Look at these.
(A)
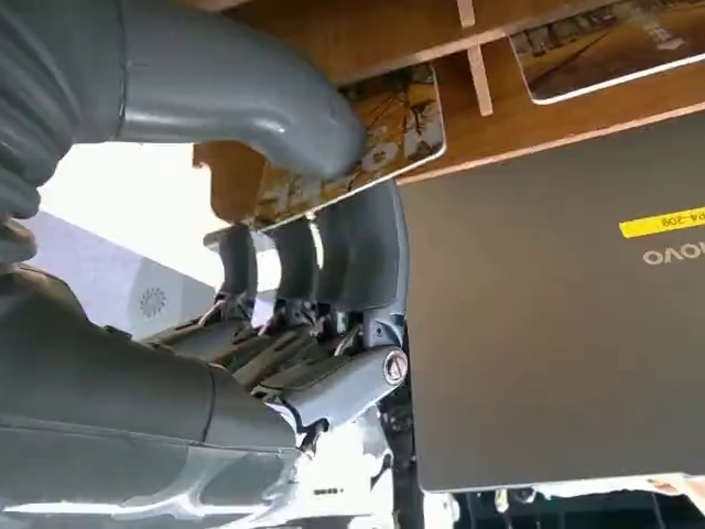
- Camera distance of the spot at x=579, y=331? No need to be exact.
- 0.27 meters
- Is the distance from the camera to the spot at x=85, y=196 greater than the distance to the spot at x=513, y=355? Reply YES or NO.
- YES
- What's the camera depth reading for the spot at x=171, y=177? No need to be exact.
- 0.38 meters
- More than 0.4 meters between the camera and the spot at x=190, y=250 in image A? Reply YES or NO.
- YES
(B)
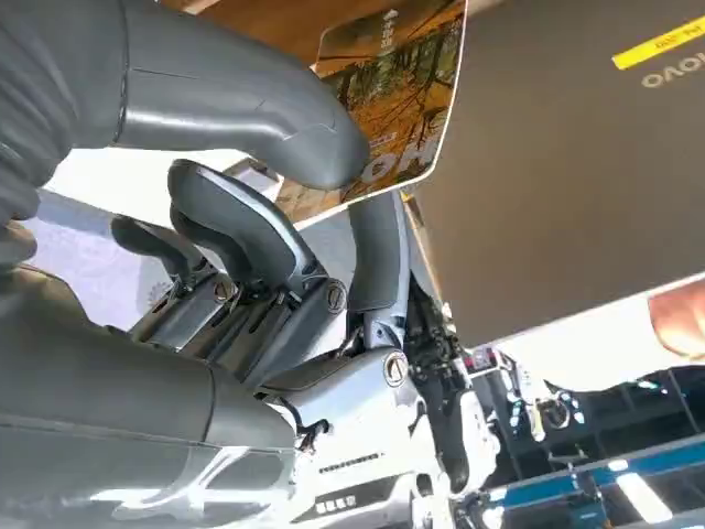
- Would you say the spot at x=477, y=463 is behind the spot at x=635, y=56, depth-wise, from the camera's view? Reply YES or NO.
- YES
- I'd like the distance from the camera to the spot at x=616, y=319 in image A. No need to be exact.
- 0.27 meters
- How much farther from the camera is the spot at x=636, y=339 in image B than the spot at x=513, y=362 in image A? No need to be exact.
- 0.40 meters
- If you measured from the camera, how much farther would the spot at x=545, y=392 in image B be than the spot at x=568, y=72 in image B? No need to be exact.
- 3.54 meters
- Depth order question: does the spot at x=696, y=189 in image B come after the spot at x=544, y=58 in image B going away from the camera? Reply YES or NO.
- NO
